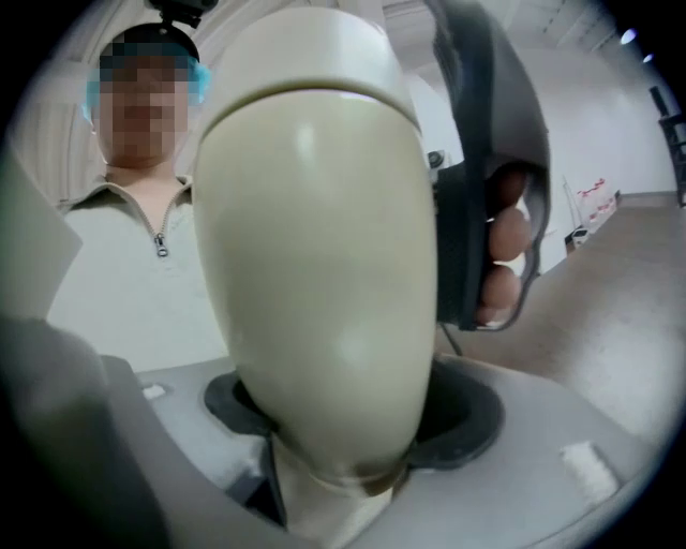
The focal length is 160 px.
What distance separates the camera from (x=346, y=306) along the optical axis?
5.8 cm

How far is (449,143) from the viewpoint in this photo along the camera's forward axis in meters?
0.95

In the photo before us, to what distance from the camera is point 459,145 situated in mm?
930
